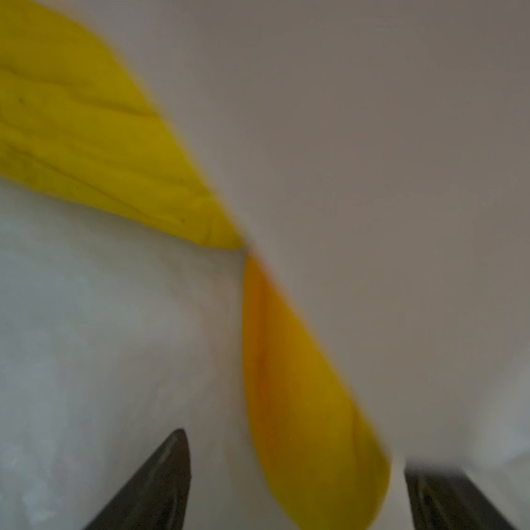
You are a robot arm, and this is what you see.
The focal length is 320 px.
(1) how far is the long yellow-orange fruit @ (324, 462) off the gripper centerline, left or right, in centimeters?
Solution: Right by 1.0 centimeters.
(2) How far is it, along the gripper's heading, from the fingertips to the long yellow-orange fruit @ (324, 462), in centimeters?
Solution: Approx. 0.7 centimeters.
